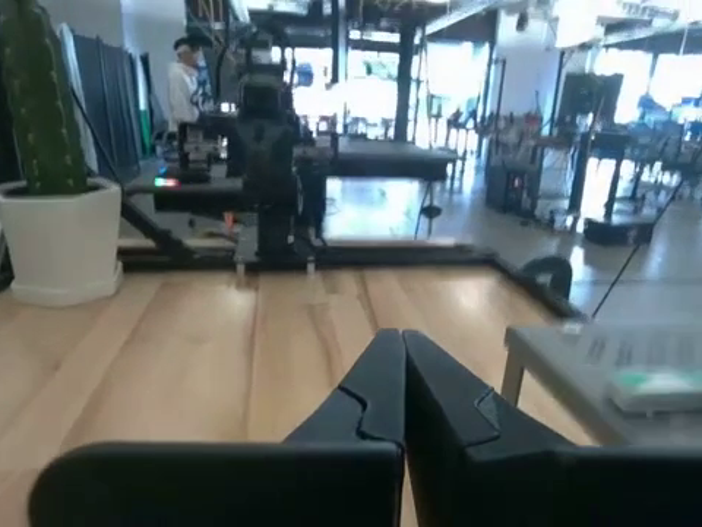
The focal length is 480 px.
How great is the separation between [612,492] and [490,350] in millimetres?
521

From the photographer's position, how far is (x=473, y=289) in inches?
28.00

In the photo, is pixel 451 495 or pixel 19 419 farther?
pixel 19 419

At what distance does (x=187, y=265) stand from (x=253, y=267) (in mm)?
102

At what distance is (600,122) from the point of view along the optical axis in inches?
163.95

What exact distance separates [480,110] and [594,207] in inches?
55.74

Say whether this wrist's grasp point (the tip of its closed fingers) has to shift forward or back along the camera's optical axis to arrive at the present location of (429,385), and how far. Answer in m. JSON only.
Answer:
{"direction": "back", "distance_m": 0.033}

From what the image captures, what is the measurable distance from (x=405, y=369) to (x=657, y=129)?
17.462 feet

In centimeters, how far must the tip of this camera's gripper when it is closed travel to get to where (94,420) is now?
37.6

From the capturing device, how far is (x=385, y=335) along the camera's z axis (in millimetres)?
100

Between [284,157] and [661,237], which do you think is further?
[661,237]

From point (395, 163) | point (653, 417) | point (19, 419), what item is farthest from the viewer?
point (395, 163)

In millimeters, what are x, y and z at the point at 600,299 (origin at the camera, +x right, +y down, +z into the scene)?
(1622, 233, 3029)

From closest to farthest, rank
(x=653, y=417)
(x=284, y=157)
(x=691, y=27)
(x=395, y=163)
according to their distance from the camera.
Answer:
(x=653, y=417)
(x=284, y=157)
(x=395, y=163)
(x=691, y=27)

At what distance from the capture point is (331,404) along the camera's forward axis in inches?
2.73

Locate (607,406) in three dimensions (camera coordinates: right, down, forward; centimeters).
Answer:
(9.6, 5.3, 17.4)

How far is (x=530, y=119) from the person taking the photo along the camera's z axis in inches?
176.08

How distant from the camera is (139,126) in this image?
4.622 meters

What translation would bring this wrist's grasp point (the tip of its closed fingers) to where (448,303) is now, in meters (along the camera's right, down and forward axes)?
(0.122, 0.036, 0.544)

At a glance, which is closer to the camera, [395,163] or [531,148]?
[395,163]

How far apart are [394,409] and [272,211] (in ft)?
2.243

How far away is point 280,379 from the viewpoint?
0.459 metres

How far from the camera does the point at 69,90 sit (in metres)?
0.565

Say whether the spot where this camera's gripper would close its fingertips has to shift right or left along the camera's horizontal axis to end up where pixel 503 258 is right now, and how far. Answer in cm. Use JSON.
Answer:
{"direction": "right", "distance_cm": 24.7}

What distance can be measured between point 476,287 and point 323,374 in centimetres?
33.6

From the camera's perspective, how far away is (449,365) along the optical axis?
0.084 metres

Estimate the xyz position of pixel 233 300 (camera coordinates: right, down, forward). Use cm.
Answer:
(-15.6, 5.0, 63.4)
